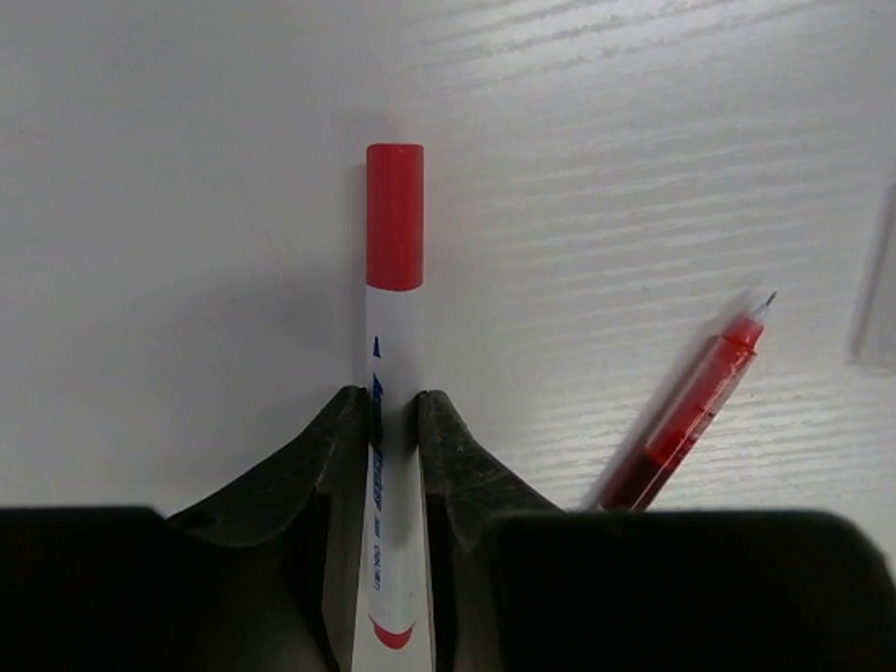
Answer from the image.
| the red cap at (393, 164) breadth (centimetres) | 1.2 |
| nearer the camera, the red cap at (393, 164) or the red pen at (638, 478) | red cap |
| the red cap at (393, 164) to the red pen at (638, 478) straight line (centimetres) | 9.5 |
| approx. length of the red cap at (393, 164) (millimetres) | 30 |
